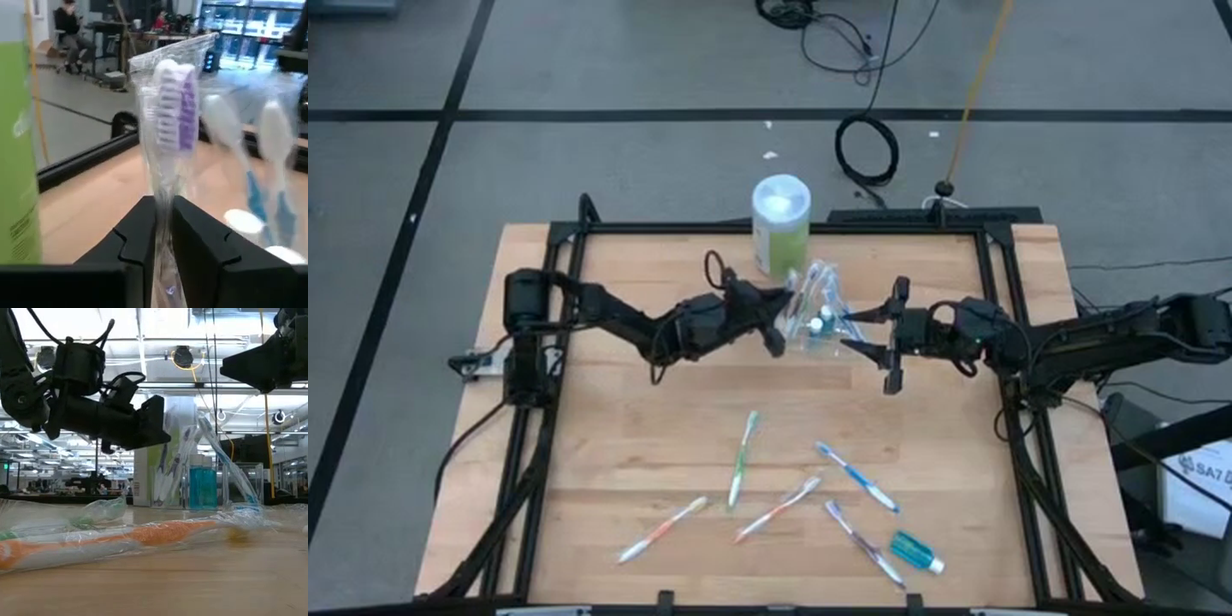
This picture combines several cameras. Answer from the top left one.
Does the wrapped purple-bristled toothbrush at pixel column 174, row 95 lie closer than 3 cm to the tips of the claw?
No
